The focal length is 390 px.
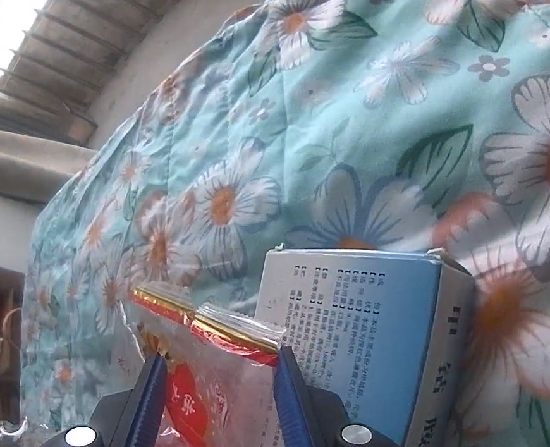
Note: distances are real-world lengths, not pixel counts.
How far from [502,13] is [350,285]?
0.12m

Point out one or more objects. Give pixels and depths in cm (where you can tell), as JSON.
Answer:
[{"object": "wrapper", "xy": [211, 410]}, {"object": "carton", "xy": [362, 344], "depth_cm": 9.7}]

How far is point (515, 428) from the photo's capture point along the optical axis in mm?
75

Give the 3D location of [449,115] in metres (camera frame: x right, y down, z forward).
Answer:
(0.057, -0.036, 0.114)

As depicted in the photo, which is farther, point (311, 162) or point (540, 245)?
point (311, 162)

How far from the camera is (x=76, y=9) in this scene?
1.64 meters

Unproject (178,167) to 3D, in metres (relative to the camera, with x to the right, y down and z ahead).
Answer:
(-0.052, -0.031, 0.207)

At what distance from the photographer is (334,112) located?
14.7 cm

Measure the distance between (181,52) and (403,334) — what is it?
5.729 ft

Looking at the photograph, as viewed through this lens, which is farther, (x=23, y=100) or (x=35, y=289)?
(x=23, y=100)

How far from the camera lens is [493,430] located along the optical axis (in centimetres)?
7.8

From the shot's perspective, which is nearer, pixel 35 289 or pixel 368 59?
pixel 368 59

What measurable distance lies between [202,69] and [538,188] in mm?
207

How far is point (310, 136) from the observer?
0.494ft

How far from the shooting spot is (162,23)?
6.152 ft

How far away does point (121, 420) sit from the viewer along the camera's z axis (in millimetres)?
77

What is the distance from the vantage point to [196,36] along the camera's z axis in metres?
1.54

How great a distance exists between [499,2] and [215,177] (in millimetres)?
150
